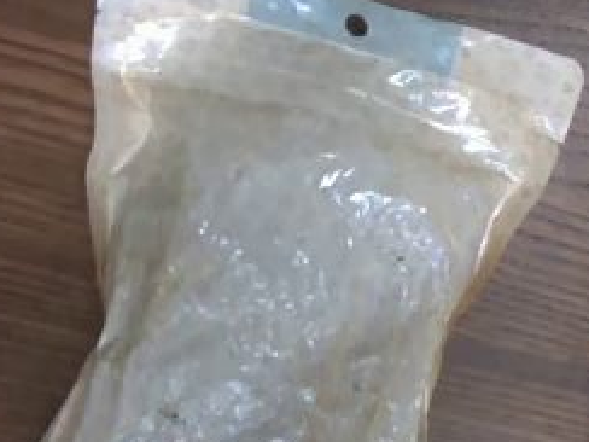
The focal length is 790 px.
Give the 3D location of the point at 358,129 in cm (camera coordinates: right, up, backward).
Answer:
(2.1, 3.0, -25.5)

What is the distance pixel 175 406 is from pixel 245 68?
108 mm

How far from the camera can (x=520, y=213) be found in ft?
0.851

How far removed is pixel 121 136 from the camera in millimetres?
265

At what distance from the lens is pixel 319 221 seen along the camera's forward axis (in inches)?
9.92

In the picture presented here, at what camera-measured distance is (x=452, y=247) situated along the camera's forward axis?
0.253m

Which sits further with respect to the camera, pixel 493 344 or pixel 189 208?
pixel 493 344

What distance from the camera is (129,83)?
0.265 meters

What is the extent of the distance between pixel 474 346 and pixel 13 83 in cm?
18.5

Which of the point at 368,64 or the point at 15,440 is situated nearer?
the point at 368,64

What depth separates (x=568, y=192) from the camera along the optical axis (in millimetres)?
278

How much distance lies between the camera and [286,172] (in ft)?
0.827

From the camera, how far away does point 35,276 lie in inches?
11.71

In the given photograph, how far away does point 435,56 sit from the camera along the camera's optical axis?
0.255 metres

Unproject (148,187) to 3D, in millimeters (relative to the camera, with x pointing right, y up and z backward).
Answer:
(-43, 10, -259)

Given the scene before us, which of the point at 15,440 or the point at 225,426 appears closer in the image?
the point at 225,426

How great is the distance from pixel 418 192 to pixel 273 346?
0.067 meters

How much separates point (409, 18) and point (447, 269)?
83 mm

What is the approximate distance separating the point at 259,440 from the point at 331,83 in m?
0.117

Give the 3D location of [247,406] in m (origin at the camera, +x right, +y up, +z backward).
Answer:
(-0.014, -0.059, -0.257)

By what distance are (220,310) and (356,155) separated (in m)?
0.064
